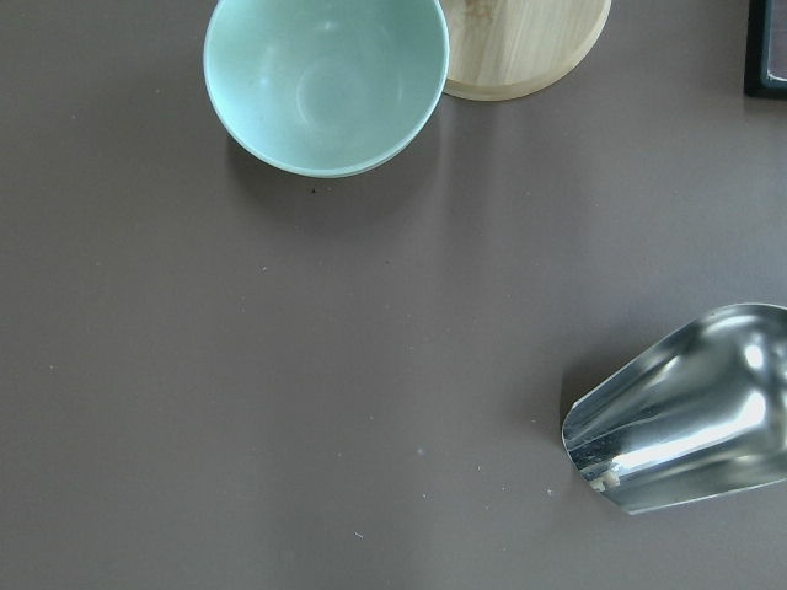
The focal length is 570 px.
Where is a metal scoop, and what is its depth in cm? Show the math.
Position in the image: (688, 412)
Edge pixels: (666, 336), (701, 500)
Apparent span = sqrt((701 - 666)^2 + (500 - 336)^2) = 168 px
Actual span: about 9.7 cm
Distance from the camera = focal length * actual span / apparent span = 570 * 9.7 / 168 = 32.9 cm
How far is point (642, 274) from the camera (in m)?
0.348
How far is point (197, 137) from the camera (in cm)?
37.1
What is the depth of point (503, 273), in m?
0.354
